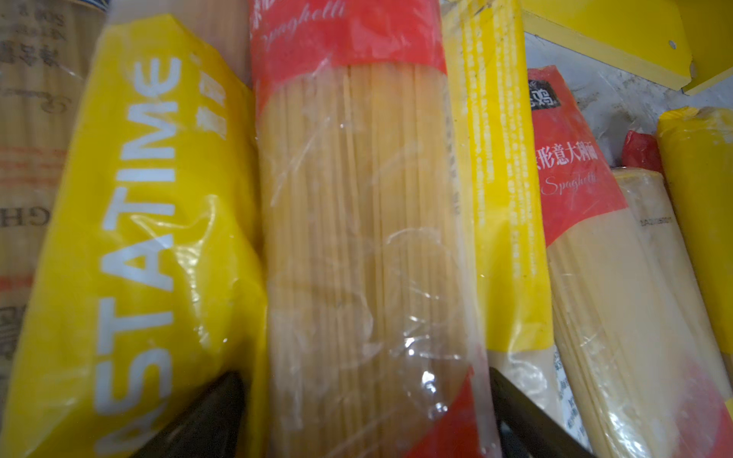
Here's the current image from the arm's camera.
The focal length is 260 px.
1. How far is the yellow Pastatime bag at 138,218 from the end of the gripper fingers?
85 mm
